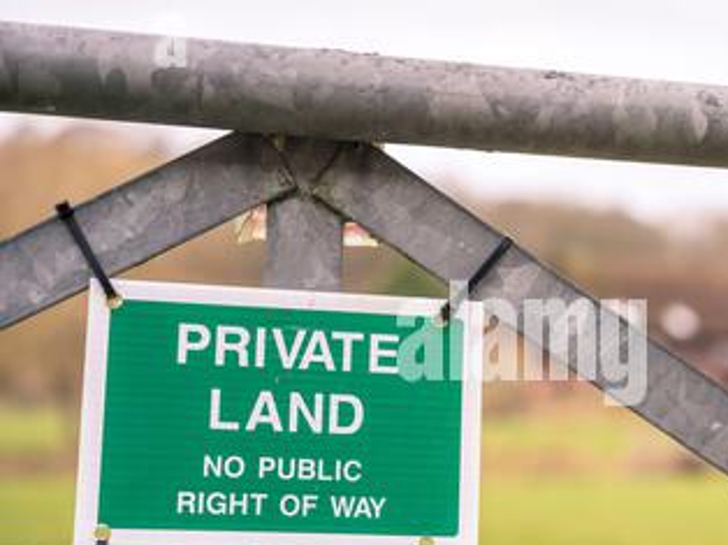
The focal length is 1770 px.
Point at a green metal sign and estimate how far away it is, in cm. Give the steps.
Location: (279, 420)
Edge pixels: (84, 416), (478, 430)
Size in the image = √((478 − 84)² + (430 − 416)²) = 394 px
Actual size ≈ 30.2 cm
Depth = focal length × actual size ÷ size in the image = 1770 × 30.2 ÷ 394 = 135.7 cm
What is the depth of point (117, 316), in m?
1.345
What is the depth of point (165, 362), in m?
1.343
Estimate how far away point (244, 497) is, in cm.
134.1
